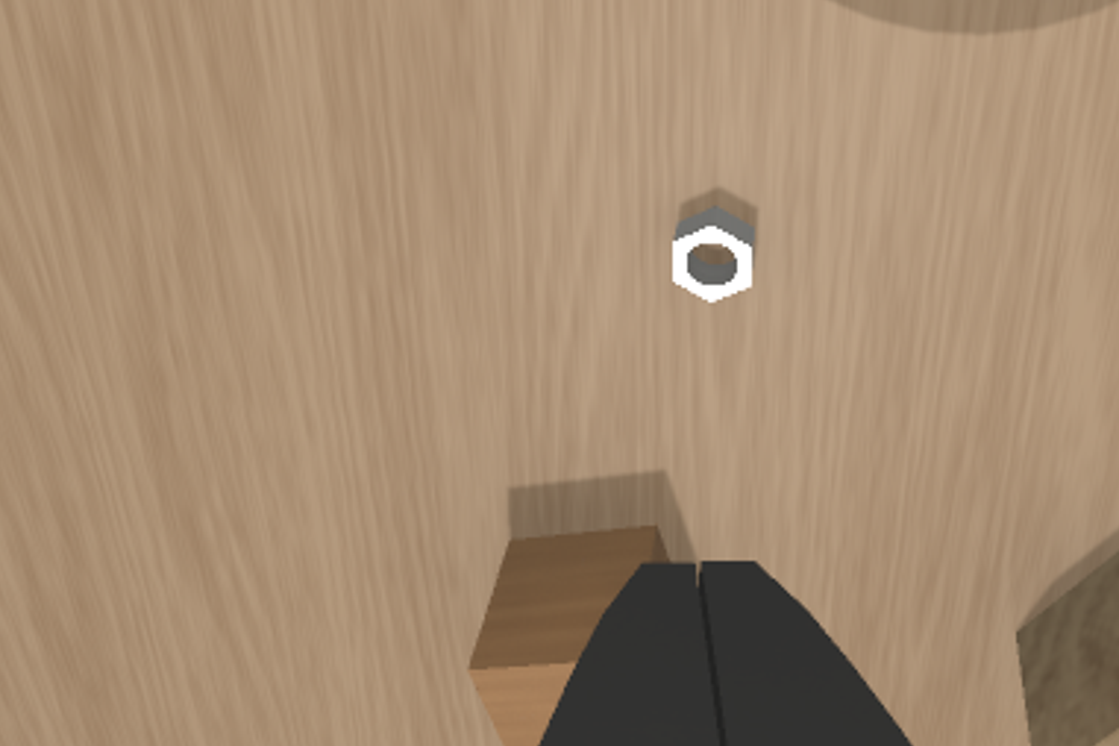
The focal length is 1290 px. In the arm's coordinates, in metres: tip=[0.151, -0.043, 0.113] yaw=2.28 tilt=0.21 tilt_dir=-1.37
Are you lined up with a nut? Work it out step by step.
Nut: pixel (712, 274)
Going straight down, the gripper lands at: (751, 208)
Error right in the image ~ -0.006 m
Error up in the image ~ -0.012 m
Image right, in the arm's axes = (cos(yaw), sin(yaw)) = (cos(2.28), sin(2.28)) = (-0.651, 0.759)
Image up, in the arm's axes = (-sin(yaw), cos(yaw)) = (-0.759, -0.651)
Move = error right * image right + error up * image up = -0.006 * (-0.651, 0.759) + (-0.012) * (-0.759, -0.651) = (0.013, 0.003) m
Goal = tip + move = (0.151, -0.043) + (0.013, 0.003) = (0.164, -0.040) m
Length of the move = sqrt(0.013**2 + 0.003**2) = 0.013 m
Lined up (within 0.02 m)? 0.013 < 0.02, so yes
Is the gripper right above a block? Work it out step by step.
Block: pixel (547, 624)
Going straight down, the gripper lands at: (751, 208)
Error right in the image ~ -0.032 m
Error up in the image ~ -0.078 m
Image right, in the arm's axes = (cos(yaw), sin(yaw)) = (cos(2.28), sin(2.28)) = (-0.651, 0.759)
Image up, in the arm's axes = (-sin(yaw), cos(yaw)) = (-0.759, -0.651)
Move = error right * image right + error up * image up = -0.032 * (-0.651, 0.759) + (-0.078) * (-0.759, -0.651) = (0.080, 0.026) m
Goal = tip + move = (0.151, -0.043) + (0.080, 0.026) = (0.231, -0.017) m
Length of the move = sqrt(0.080**2 + 0.026**2) = 0.084 m
Lined up (within 0.02 m)? 0.084 >= 0.02, so no
